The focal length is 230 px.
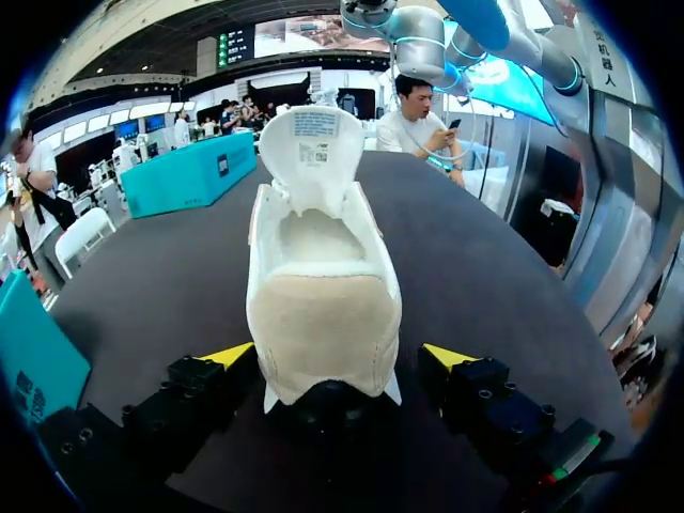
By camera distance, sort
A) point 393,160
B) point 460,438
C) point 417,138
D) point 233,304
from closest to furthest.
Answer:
point 460,438 → point 233,304 → point 393,160 → point 417,138

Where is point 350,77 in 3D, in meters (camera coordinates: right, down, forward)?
(0.296, -5.385, 4.991)

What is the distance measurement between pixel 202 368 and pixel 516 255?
40.1 cm

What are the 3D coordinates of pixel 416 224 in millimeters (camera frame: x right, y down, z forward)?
(125, -60, 353)

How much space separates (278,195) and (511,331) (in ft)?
0.829

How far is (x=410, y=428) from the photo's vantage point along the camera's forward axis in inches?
4.68

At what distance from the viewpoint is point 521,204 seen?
1341mm

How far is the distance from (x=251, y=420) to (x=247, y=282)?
15.4 centimetres

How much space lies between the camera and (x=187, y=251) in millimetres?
294

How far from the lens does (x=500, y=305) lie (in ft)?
0.676

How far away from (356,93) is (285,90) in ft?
6.723

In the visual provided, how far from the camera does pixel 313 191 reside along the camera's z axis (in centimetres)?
17.2

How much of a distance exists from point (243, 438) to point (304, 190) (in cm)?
19.1

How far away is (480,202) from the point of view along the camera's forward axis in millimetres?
456

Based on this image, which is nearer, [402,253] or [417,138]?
[402,253]

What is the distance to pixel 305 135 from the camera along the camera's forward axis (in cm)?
14.2

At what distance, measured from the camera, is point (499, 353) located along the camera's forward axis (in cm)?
15.9

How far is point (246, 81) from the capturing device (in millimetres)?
4637

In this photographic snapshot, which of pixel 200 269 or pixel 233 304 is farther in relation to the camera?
pixel 200 269

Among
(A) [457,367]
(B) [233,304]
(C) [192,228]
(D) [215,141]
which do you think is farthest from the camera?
(D) [215,141]

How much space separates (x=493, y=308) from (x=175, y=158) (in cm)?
61.3

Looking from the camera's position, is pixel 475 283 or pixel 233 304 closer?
pixel 233 304

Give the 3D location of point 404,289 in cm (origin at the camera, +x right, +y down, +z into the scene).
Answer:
(6.9, 2.9, 23.4)
